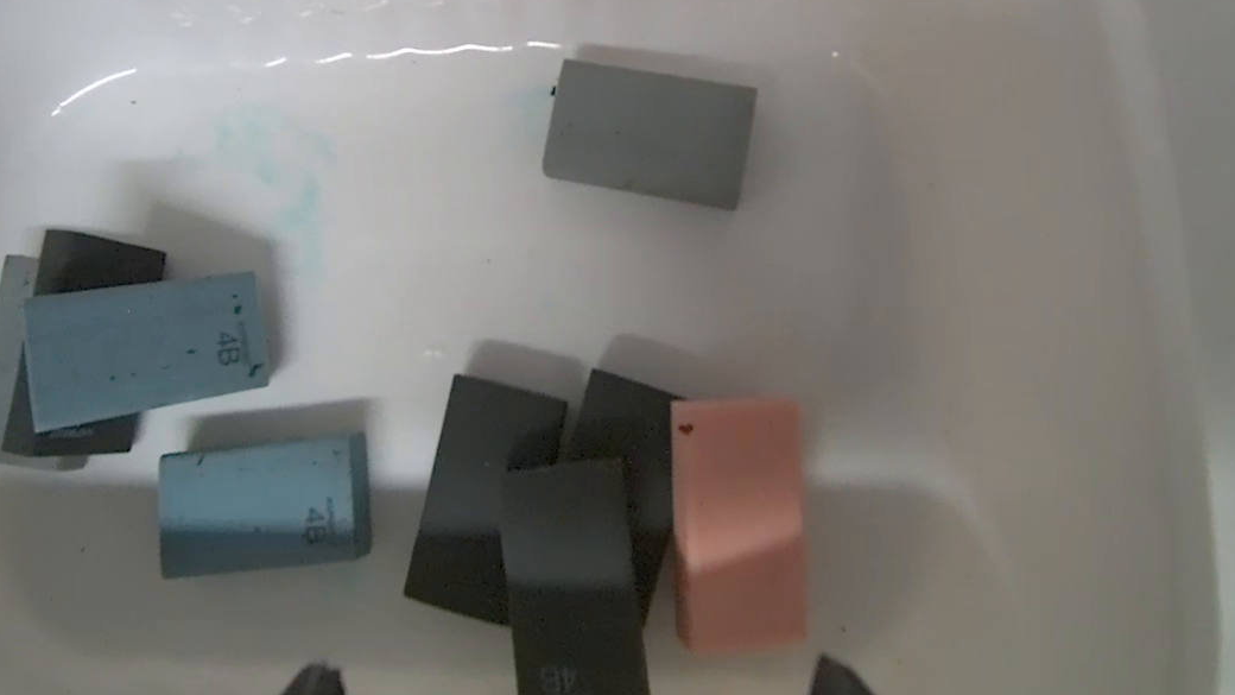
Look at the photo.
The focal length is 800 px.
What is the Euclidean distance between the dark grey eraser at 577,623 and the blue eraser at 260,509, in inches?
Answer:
2.9
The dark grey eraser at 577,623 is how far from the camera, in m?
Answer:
0.158
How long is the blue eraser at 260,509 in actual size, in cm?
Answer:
4.7
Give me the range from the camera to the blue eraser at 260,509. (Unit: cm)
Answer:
17.4
